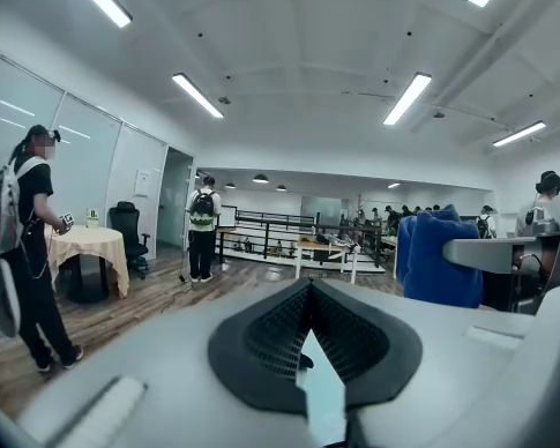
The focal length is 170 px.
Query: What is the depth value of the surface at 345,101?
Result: 2.70 metres
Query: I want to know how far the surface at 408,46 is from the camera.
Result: 1.17 metres
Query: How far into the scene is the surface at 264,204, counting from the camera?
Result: 5.53 metres
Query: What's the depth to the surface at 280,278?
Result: 3.01 metres
